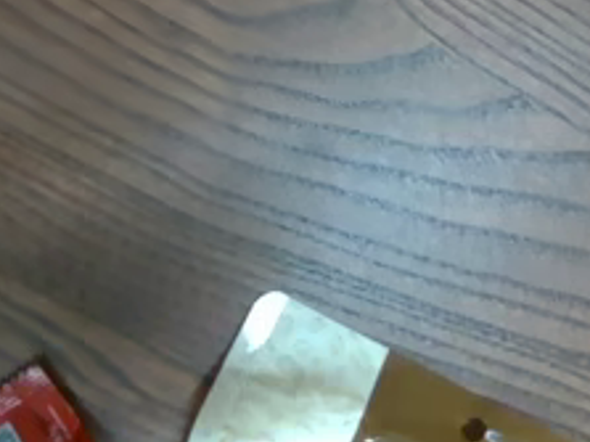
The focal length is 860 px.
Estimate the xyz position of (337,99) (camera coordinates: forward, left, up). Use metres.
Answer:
(0.260, -0.012, 0.036)

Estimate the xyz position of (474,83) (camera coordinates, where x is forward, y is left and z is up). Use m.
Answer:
(0.267, -0.054, 0.041)

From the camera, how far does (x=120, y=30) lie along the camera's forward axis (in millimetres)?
249

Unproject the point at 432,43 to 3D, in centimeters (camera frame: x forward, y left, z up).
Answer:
(26.4, -4.1, 5.3)

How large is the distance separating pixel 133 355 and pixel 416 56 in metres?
0.124

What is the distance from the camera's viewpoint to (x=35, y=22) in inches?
9.67

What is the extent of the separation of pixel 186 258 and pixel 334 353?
0.053 m

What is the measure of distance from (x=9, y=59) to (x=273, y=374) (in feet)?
0.392

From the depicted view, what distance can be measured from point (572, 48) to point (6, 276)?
0.605ft

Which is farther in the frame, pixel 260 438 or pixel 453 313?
pixel 453 313

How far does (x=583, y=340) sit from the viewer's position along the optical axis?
27.8 centimetres

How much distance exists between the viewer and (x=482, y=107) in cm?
26.8

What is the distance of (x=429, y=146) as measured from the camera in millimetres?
266

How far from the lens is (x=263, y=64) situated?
0.841 feet

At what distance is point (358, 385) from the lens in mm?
259

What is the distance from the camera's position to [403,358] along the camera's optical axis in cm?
26.8

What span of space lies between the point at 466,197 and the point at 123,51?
4.42 inches

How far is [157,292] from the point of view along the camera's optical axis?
0.256 m

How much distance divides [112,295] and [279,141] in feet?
0.222
